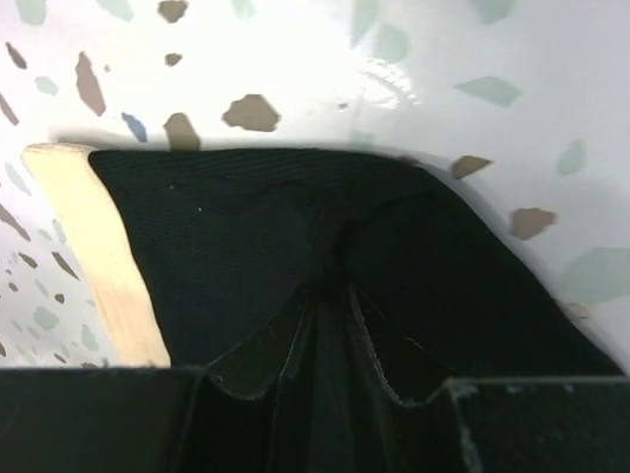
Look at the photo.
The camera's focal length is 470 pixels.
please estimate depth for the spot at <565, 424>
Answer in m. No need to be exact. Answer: About 0.03 metres from the camera.
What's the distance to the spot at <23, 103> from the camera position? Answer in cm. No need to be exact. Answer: Roughly 18 centimetres from the viewpoint.
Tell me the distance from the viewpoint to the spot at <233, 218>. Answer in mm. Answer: It's 157 millimetres away.
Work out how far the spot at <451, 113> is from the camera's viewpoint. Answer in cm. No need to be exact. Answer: That's 11 centimetres.
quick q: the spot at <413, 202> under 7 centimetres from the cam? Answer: no
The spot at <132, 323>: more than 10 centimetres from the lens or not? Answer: yes
